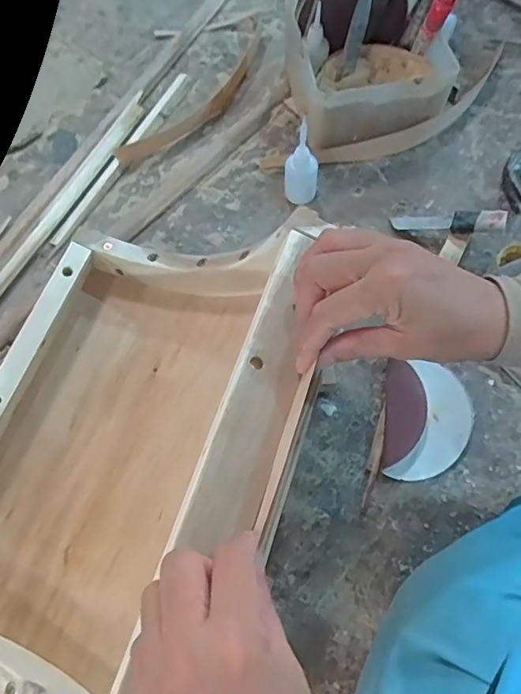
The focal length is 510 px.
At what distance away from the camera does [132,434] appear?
0.444 metres

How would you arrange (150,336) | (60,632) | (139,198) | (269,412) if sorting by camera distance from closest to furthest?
(269,412)
(60,632)
(150,336)
(139,198)

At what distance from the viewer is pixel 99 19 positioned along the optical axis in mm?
688

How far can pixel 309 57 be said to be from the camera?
53.4cm

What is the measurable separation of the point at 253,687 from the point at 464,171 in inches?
21.97

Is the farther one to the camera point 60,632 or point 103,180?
point 103,180

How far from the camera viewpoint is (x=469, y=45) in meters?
0.652

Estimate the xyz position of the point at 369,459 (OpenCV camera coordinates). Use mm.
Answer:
(99, 102, 460)

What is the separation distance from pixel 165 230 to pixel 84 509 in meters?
0.298

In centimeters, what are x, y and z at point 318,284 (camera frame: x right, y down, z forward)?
(3.4, -3.6, 29.4)

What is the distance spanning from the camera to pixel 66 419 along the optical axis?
1.506ft

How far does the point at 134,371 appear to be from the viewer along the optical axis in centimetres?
47.5

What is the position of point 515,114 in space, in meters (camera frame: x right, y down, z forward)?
(0.302, -0.276, 0.602)

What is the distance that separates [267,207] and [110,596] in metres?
0.407

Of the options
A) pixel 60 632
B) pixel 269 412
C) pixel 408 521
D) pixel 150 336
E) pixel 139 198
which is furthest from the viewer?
pixel 139 198

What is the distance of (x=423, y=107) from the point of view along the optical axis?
21.78 inches

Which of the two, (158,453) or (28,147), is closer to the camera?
(158,453)

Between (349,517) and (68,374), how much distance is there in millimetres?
288

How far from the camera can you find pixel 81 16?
688 millimetres

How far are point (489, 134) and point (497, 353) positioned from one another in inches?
16.54

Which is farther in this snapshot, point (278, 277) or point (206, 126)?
point (206, 126)

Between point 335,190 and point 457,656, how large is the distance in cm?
45.4

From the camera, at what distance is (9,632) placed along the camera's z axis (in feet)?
1.305
